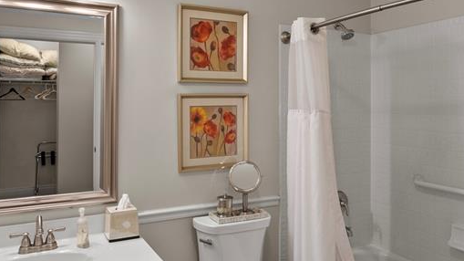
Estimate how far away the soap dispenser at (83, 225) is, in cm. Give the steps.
Edge pixels: (83, 207), (83, 248)
Physical size ~ 20.4 cm
Apparent size = 248 - 207 = 41 px
Focal length ~ 390 px
Depth = focal length * physical size / apparent size = 390 * 20.4 / 41 = 194.0 cm
